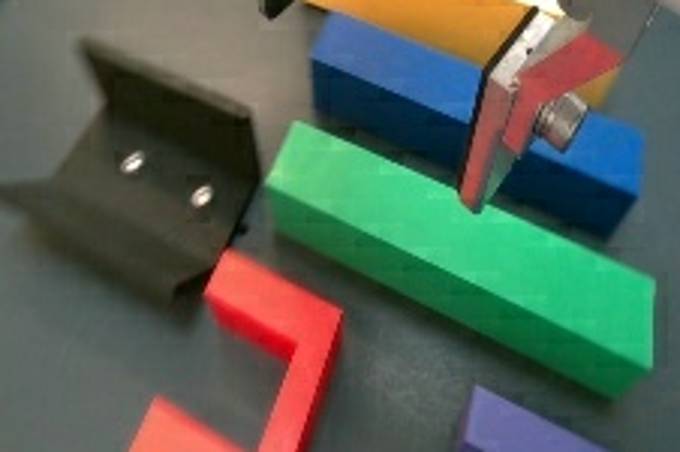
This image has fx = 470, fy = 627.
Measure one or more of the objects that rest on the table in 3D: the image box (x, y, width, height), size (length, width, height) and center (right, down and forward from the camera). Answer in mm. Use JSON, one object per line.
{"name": "green rectangular block", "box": [268, 124, 388, 274], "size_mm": [196, 39, 37], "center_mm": [57, 5, 257]}

